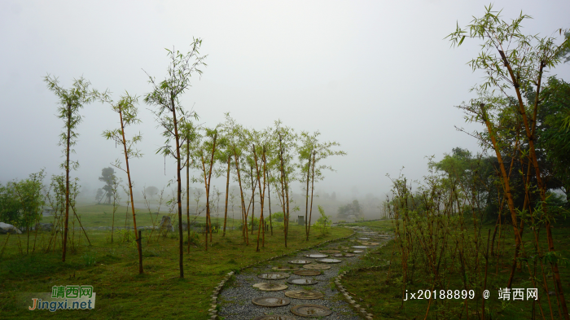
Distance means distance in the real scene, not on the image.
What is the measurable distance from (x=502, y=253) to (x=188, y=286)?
767cm

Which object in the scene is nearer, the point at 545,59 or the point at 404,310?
the point at 545,59

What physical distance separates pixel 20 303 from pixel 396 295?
24.2ft

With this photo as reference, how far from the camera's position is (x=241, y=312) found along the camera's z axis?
5035 mm

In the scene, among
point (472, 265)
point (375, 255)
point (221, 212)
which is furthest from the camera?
point (221, 212)

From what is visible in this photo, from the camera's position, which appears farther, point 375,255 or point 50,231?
point 50,231

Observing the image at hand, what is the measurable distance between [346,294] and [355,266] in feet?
8.60

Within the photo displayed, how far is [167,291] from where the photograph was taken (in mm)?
6172

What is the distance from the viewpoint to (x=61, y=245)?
421 inches

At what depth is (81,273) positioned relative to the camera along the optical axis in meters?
7.68

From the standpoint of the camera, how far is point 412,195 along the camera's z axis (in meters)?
4.92

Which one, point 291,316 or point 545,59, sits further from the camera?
point 291,316

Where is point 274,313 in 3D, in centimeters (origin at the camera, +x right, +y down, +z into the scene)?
(-18, 272, 490)

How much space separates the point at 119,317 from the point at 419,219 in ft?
18.4

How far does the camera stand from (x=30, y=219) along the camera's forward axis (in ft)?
43.2

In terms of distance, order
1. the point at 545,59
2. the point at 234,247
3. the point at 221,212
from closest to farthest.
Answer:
the point at 545,59, the point at 234,247, the point at 221,212

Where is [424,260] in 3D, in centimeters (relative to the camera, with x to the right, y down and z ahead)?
(336, 243, 665)

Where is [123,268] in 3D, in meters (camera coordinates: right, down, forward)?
(-4.75, 3.18, 8.12)

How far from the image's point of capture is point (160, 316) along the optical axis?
4.77 m

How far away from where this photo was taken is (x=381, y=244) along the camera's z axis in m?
12.6

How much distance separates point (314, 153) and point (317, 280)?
30.9ft

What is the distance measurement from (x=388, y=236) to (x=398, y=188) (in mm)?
11952

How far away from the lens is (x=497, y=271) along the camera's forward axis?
585cm
